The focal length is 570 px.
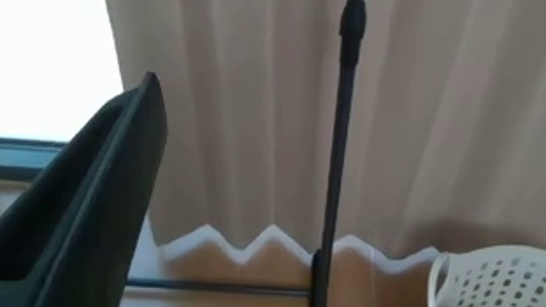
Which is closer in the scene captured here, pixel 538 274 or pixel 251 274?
pixel 538 274

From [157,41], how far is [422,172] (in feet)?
1.98

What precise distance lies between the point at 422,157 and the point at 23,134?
1.07m

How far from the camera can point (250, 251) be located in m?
1.42

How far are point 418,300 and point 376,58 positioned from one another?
639mm

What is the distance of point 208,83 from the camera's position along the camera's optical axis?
41.92 inches

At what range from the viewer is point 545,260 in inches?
42.19

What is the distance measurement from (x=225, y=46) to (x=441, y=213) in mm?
668

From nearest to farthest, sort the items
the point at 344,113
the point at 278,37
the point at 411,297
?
1. the point at 344,113
2. the point at 278,37
3. the point at 411,297

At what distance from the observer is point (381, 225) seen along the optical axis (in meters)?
1.36

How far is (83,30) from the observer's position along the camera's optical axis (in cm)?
132.1

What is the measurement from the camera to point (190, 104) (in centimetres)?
113.0

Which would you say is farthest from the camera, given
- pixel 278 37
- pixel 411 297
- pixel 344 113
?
pixel 411 297

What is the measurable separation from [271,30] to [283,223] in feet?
1.85

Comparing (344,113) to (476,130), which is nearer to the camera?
(344,113)

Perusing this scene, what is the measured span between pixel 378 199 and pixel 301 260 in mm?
254

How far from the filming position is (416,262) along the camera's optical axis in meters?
1.42

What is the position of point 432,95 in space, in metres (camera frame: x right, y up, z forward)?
(0.306, 0.111, 1.048)

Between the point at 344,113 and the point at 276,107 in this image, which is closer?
the point at 344,113

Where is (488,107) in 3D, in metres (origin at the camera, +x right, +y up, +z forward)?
(0.428, 0.090, 1.074)

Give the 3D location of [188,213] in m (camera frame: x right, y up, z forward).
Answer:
(-0.195, -0.140, 1.382)

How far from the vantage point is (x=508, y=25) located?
0.93m

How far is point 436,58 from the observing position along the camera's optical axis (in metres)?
0.99
